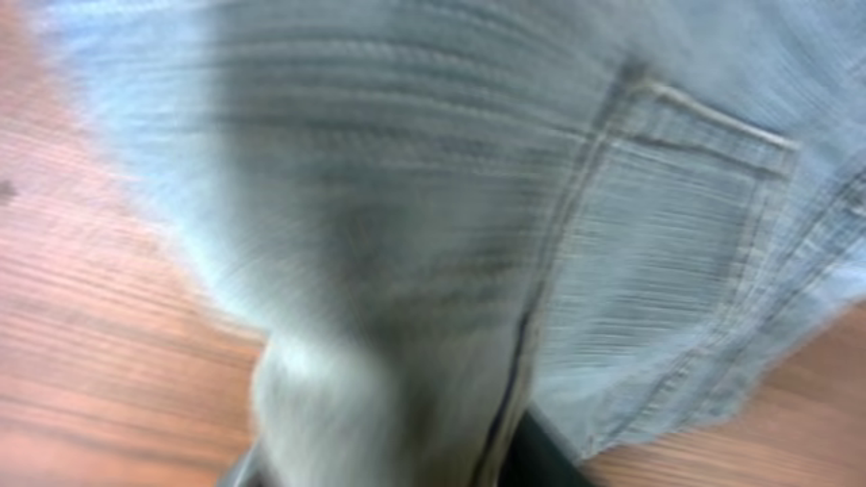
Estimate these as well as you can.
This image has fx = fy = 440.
**Question:** For alignment with the denim, is a left correction of the hand required?
**Answer:** no

**Question:** What is the up/down distance the TCP must travel in the tool frame to align with the denim? Measure in centimeters. Roughly is fine. Don't use digits.
**Answer:** up by one centimetre

**Question:** Does the TCP fall short of the denim after 20 centimetres along its heading?
**Answer:** no

